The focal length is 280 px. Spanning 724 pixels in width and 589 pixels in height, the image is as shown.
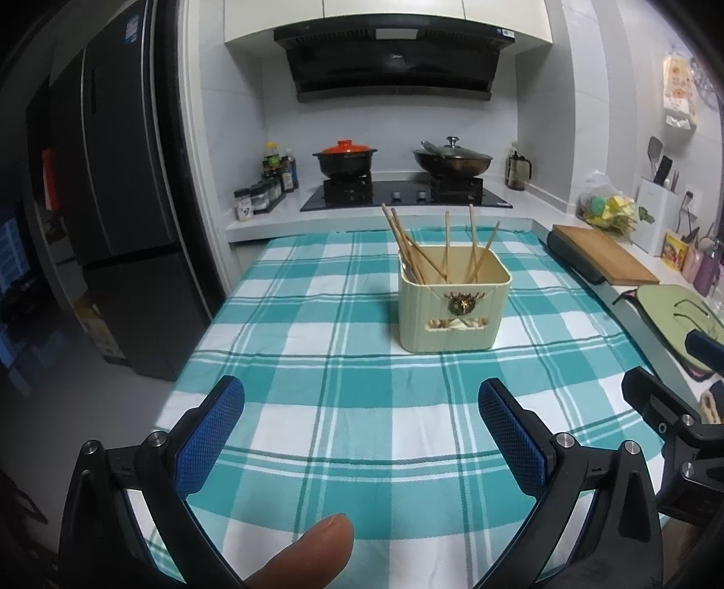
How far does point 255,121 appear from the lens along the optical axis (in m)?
0.995

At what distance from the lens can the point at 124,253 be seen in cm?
84.3

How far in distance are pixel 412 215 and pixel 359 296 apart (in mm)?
377

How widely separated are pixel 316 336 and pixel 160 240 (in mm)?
779

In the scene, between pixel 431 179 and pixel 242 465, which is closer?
pixel 242 465

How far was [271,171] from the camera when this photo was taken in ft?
3.652

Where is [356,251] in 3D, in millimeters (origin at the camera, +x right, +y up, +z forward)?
(-7, 131, 737)

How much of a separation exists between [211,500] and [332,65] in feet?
4.388

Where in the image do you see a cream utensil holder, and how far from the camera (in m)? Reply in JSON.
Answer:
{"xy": [453, 308], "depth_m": 0.368}

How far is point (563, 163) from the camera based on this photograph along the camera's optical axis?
2.538 ft

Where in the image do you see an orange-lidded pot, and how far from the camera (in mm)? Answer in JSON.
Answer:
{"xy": [346, 159], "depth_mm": 925}

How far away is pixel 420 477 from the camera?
0.853 feet

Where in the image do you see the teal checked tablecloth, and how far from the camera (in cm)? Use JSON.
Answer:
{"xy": [317, 385], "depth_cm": 38.4}

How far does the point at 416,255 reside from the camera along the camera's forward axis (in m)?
0.452

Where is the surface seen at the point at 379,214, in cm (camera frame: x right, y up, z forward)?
(6.1, 26.3, 82.5)

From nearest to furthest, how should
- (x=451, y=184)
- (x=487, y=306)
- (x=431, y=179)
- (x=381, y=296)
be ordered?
(x=487, y=306), (x=381, y=296), (x=451, y=184), (x=431, y=179)

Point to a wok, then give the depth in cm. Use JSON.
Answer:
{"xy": [453, 159], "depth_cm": 84.6}

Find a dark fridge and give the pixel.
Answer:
[122, 204]

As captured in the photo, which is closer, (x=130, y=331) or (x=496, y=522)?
(x=496, y=522)

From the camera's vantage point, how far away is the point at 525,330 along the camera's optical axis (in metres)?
0.436

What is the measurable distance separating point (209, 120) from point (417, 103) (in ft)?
2.994

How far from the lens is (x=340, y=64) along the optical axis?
83.3 cm

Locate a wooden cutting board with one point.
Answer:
[602, 254]
